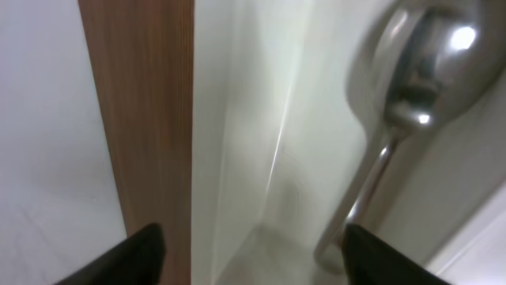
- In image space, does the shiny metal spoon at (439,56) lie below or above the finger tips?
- In the shot, the shiny metal spoon at (439,56) is above the finger tips.
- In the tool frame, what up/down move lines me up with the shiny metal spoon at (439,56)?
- Move the gripper 0.060m up.
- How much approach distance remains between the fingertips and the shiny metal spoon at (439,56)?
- About 0.030m along the axis.
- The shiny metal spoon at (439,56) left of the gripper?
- no
